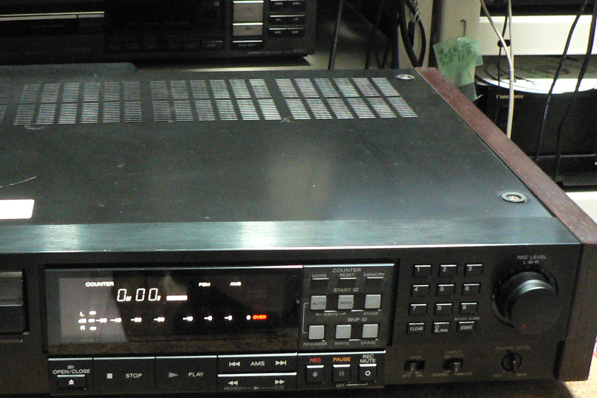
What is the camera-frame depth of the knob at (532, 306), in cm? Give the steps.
Opposite edges: (496, 304), (560, 304)
True size parallel to the image plane ≈ 3.4 cm
Size in the image = 560 - 496 = 64 px
Focal length ≈ 1030 px
Distance from the camera = focal length · true size / size in the image = 1030 · 3.4 / 64 = 54.7 cm
